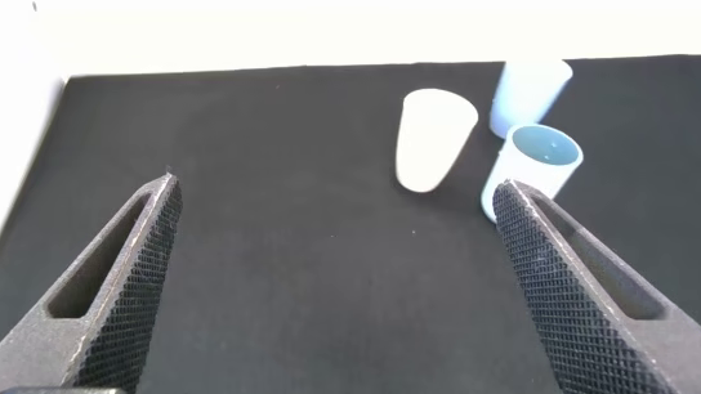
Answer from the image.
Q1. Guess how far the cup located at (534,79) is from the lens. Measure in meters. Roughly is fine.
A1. About 0.50 meters from the camera.

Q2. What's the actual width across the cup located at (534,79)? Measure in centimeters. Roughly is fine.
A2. 7 centimeters, roughly.

